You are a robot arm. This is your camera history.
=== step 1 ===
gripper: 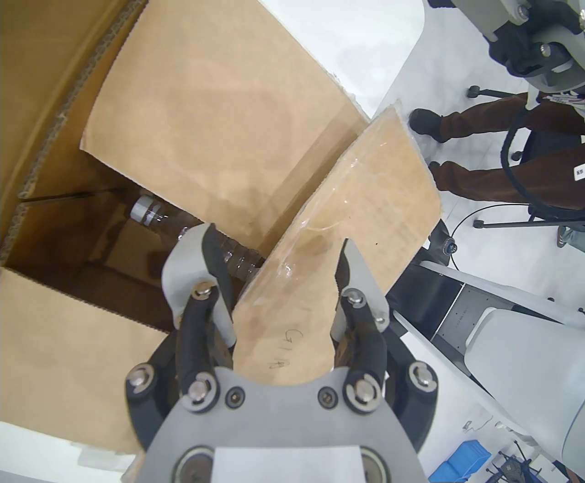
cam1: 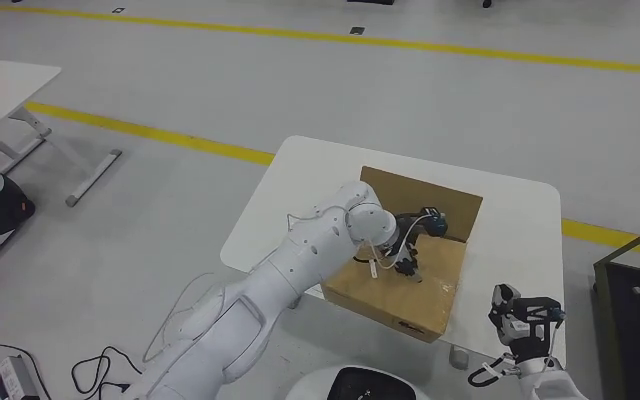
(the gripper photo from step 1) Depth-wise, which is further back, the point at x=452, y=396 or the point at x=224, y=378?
point at x=452, y=396

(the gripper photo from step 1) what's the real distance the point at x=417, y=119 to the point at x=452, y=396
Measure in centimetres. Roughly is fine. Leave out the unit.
242

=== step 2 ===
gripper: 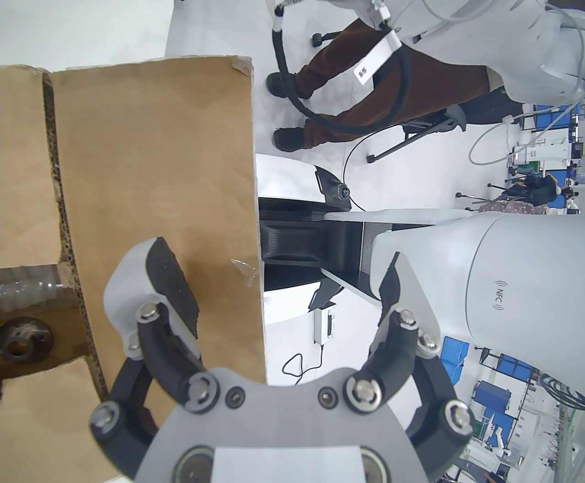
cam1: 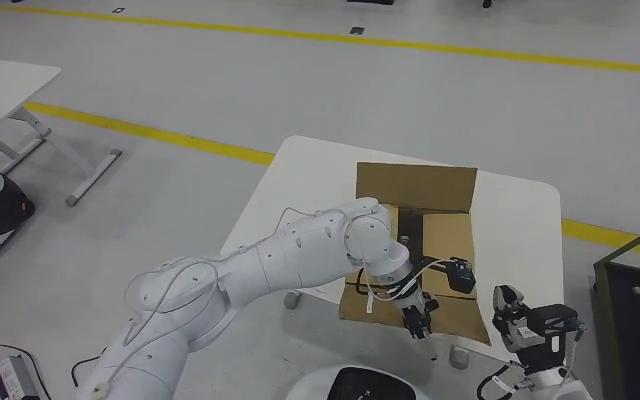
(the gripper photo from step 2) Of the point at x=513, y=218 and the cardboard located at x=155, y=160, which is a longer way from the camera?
point at x=513, y=218

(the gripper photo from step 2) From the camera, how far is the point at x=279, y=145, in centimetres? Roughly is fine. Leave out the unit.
105

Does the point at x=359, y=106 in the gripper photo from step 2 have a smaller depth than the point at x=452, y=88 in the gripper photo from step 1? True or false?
True.

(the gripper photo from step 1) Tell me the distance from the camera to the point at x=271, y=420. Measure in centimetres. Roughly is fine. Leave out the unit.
5

